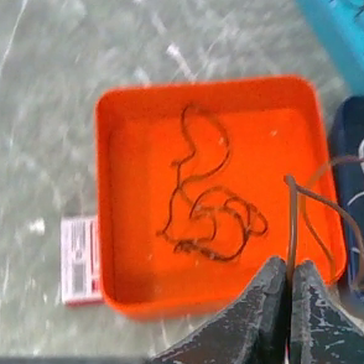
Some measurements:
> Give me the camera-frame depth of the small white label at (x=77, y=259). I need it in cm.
45.7 cm
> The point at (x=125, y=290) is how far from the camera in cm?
45.7 cm
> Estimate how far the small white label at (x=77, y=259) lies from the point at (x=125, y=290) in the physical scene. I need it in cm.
4.5 cm
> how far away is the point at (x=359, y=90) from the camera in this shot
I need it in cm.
48.7 cm
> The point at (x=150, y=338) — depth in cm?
44.3 cm
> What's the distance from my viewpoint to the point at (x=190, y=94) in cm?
47.7 cm
